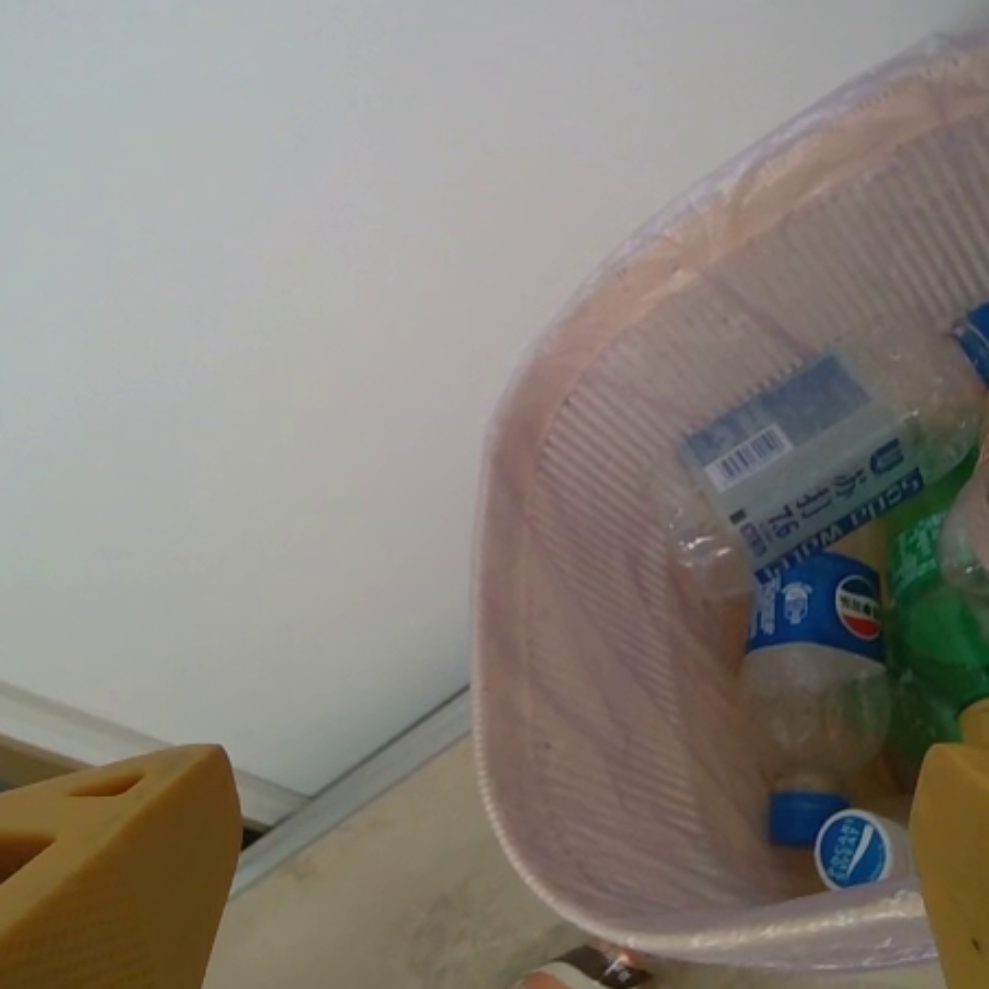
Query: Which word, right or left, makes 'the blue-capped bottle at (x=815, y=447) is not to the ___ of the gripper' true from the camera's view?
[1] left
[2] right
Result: [1]
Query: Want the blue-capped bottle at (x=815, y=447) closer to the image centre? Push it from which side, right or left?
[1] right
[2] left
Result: [1]
